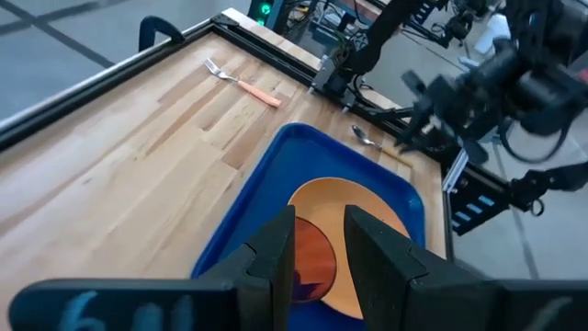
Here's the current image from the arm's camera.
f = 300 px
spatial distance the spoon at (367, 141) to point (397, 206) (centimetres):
19.3
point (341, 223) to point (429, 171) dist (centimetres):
37.6
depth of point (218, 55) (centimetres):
74.5
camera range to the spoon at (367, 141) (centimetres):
76.3
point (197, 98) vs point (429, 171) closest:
point (197, 98)
